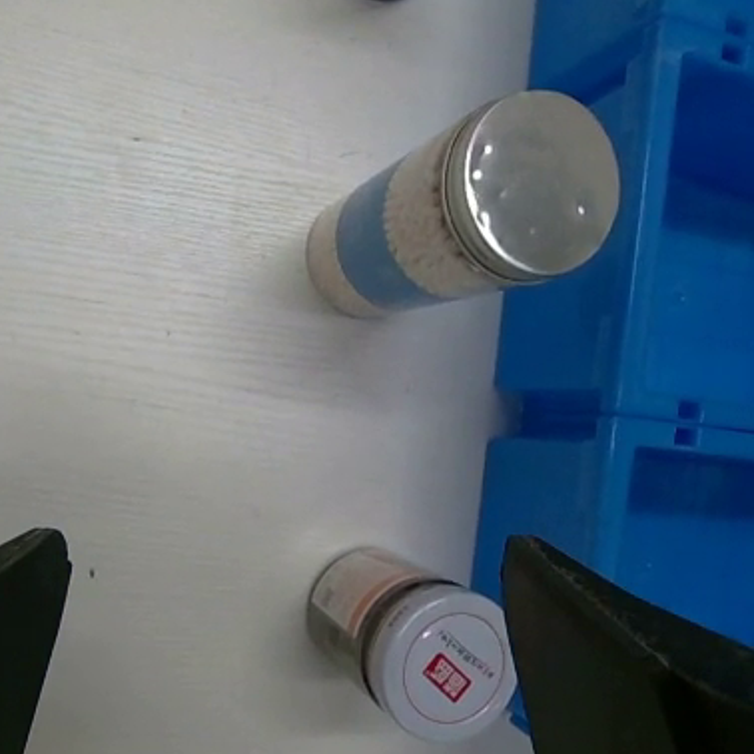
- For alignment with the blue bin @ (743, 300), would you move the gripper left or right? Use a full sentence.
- For alignment with the blue bin @ (743, 300), the direction of travel is right.
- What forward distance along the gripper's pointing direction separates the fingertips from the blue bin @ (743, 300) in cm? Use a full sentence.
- Moving straight along its axis, the tool tip reaches the level of the blue bin @ (743, 300) after 28 cm.
